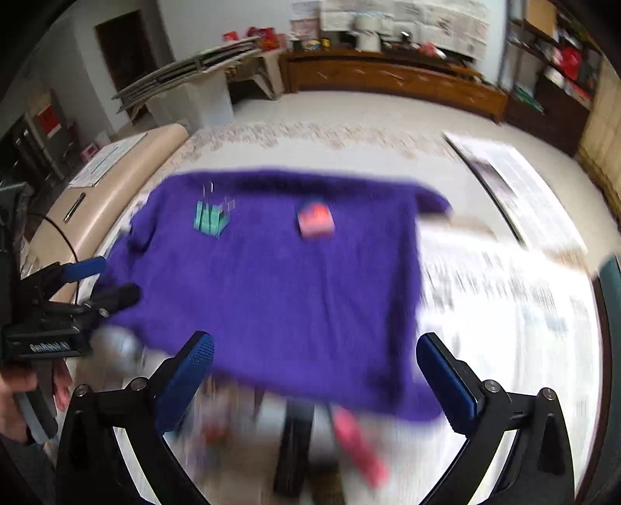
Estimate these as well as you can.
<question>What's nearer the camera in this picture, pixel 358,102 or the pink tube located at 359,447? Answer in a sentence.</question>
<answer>The pink tube located at 359,447 is closer to the camera.</answer>
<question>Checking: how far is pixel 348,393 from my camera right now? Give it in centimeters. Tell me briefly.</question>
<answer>Depth: 15.1 centimeters.</answer>
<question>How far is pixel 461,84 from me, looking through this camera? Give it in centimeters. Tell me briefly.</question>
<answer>Somewhere near 114.6 centimeters.</answer>
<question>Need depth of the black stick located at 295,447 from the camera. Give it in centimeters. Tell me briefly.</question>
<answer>Around 14.2 centimeters.</answer>
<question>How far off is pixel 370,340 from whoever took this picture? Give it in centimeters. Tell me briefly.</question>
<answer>About 17.8 centimeters from the camera.</answer>
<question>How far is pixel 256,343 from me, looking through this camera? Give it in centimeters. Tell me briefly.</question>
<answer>Somewhere near 18.6 centimeters.</answer>
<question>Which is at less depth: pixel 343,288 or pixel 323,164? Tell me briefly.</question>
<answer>Should be pixel 343,288.</answer>
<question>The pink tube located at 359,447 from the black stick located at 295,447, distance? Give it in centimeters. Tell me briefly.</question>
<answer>roughly 4.8 centimeters</answer>
